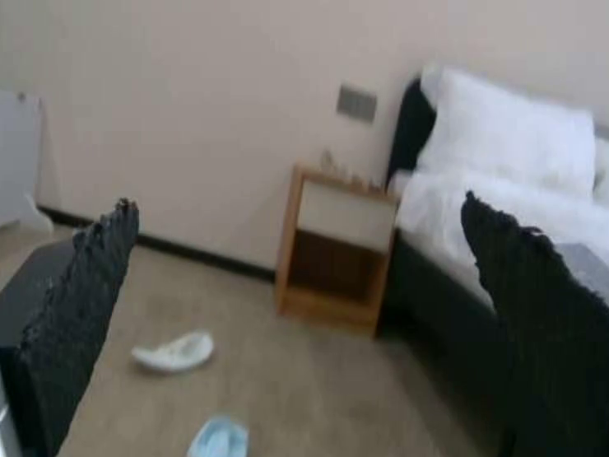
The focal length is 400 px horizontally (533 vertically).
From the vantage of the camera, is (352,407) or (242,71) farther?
(242,71)

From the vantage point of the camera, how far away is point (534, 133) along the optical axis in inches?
65.44

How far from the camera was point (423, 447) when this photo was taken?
43.84 inches

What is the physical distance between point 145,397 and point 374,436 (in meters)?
0.597

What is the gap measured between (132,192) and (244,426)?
43.61 inches

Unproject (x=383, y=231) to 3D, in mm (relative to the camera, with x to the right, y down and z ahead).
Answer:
(298, 8, 1573)

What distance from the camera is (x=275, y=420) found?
1020 mm

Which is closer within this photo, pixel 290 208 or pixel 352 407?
pixel 352 407

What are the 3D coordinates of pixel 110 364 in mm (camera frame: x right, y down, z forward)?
(-500, 262, 997)

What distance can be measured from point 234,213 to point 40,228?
2.691 ft

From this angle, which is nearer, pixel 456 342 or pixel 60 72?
pixel 456 342

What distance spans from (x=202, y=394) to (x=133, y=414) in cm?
18.9

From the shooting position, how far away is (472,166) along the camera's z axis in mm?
1593

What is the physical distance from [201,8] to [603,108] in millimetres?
1853

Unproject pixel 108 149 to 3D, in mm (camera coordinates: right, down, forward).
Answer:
(-871, -264, 1701)

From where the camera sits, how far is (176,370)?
3.493ft

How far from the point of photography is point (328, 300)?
1638 mm

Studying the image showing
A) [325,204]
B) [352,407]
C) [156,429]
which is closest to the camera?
[156,429]

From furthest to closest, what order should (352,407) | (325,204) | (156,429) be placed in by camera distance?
(325,204) > (352,407) > (156,429)

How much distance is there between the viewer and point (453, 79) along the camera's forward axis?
170.7 cm

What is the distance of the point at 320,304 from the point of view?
1.613 metres

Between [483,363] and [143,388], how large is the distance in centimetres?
85.2

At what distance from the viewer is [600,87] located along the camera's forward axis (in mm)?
1922
